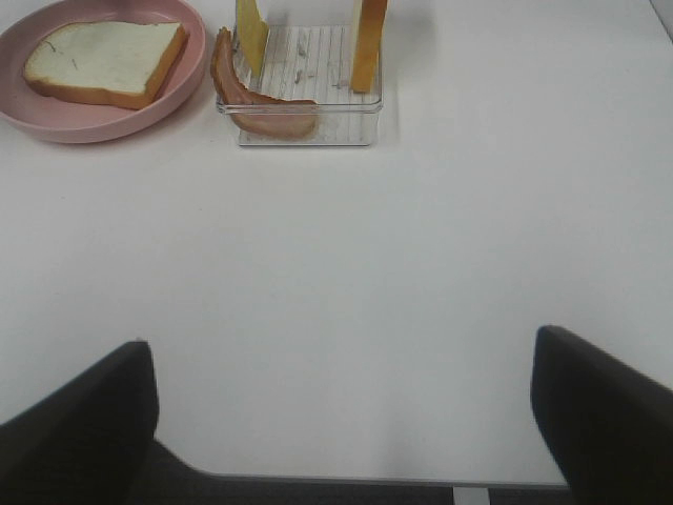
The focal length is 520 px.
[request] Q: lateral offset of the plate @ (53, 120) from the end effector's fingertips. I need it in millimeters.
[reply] About 239 mm to the left, I think.
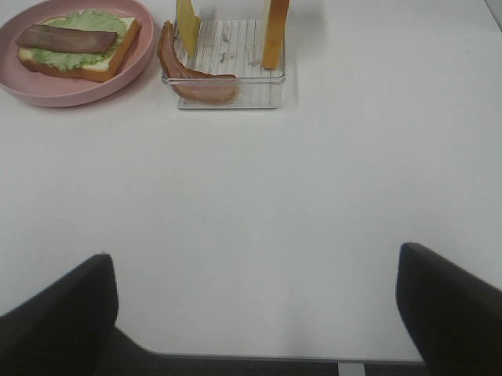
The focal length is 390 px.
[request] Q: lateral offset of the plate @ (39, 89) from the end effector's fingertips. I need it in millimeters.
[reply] About 239 mm to the left, I think.
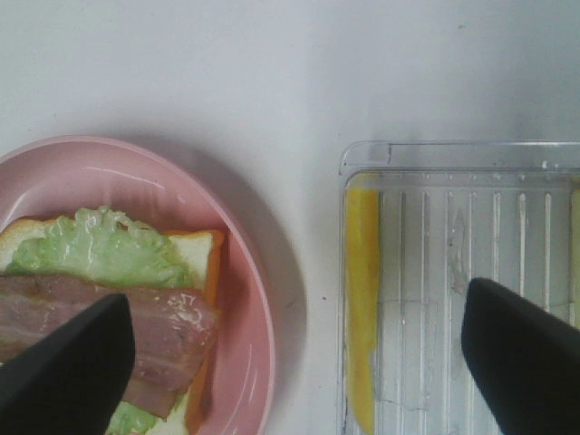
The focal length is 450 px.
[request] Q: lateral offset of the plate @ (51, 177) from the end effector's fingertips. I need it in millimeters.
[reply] About 130 mm to the left, I think.
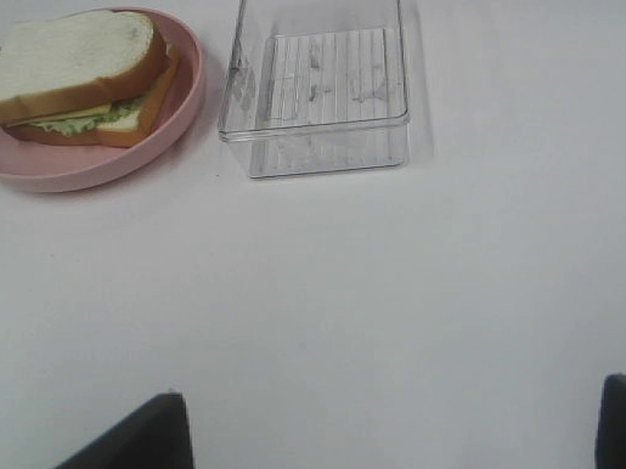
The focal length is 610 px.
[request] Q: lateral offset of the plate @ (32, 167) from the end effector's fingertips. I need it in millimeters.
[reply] About 259 mm to the left, I think.
